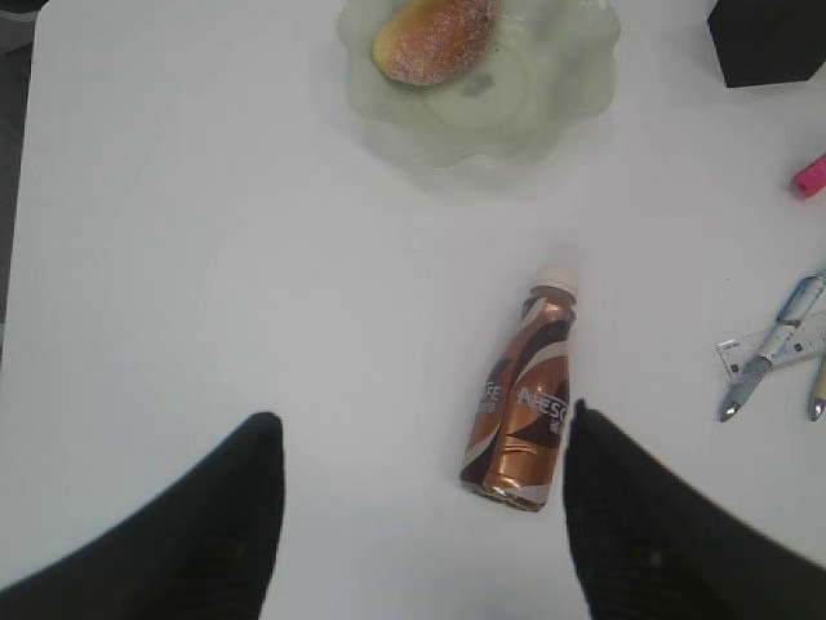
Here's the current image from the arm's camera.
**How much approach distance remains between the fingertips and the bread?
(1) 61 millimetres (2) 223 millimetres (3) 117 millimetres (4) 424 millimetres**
4

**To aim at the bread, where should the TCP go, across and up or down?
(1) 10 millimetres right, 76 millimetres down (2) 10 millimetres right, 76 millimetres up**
2

